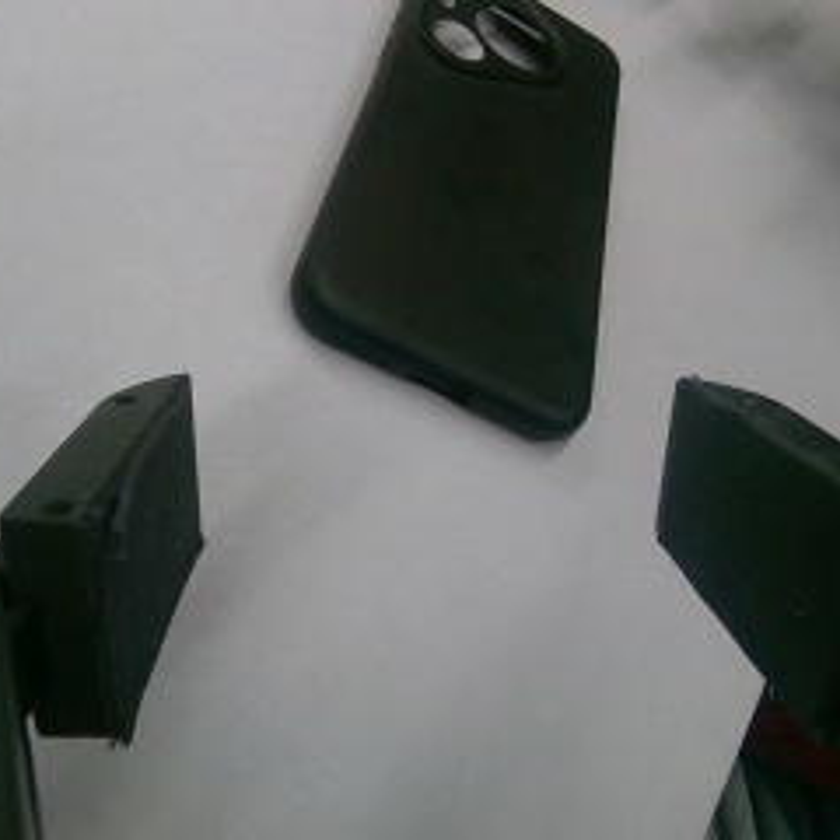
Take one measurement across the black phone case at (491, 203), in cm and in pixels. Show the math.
Physical span ≈ 7.6 cm
Edge pixels: (348, 146), (605, 250)
Span in the image = sqrt((605 - 348)^2 + (250 - 146)^2) = 277 px
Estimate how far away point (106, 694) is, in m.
0.072
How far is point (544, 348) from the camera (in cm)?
18.4
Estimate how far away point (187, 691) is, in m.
0.130
